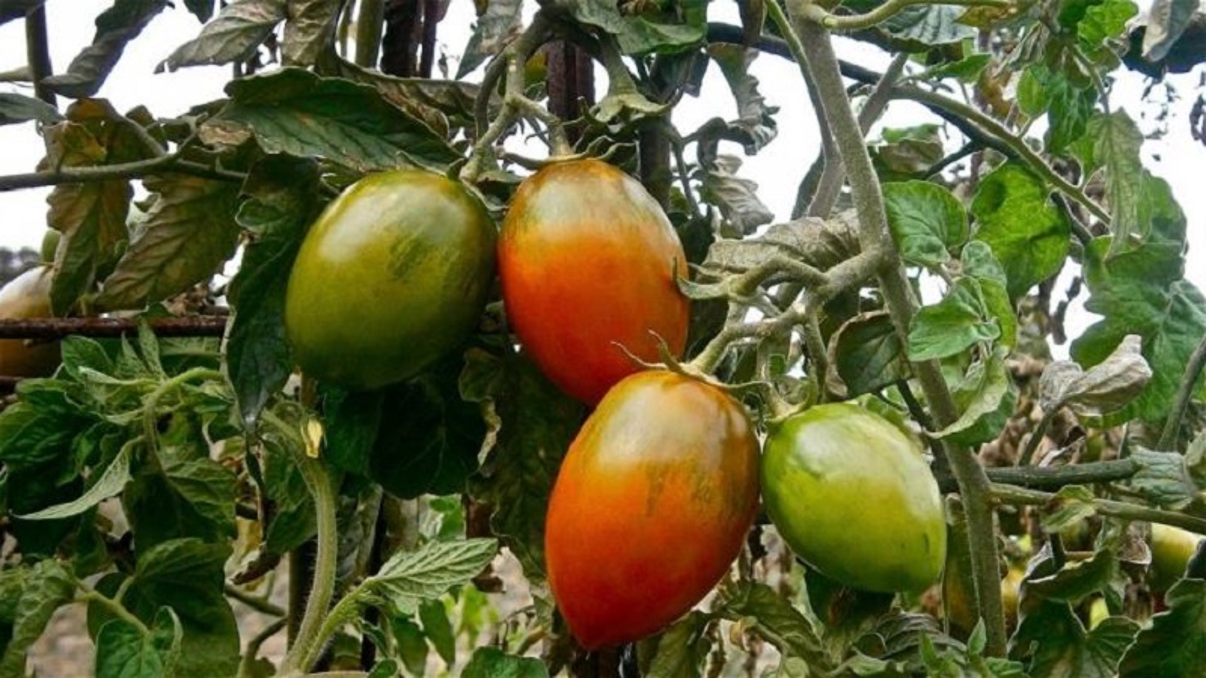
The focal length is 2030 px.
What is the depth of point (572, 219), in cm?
53.1
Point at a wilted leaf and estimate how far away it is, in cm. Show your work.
Location: (332, 122)
Endpoints: (226, 92), (459, 155)
Span in the image = sqrt((459 - 226)^2 + (155 - 92)^2) = 241 px
Actual span: about 6.7 cm
Depth = focal length * actual span / span in the image = 2030 * 6.7 / 241 = 56.4 cm
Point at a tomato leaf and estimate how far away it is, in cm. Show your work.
Location: (269, 276)
Endpoints: (247, 427), (287, 155)
Span in the image = sqrt((287 - 247)^2 + (427 - 155)^2) = 275 px
Actual span: about 7.6 cm
Depth = focal length * actual span / span in the image = 2030 * 7.6 / 275 = 56.1 cm
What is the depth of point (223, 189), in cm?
62.3
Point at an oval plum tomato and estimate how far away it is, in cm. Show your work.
Location: (650, 506)
Endpoints: (587, 645), (701, 383)
Span in the image = sqrt((701 - 587)^2 + (645 - 383)^2) = 286 px
Actual span: about 7.1 cm
Depth = focal length * actual span / span in the image = 2030 * 7.1 / 286 = 50.4 cm
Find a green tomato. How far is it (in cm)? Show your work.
Location: (389, 279)
Endpoints: (308, 372), (465, 190)
Span in the image = sqrt((465 - 308)^2 + (372 - 190)^2) = 240 px
Actual span: about 6.3 cm
Depth = focal length * actual span / span in the image = 2030 * 6.3 / 240 = 53.3 cm
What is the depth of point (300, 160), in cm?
56.5
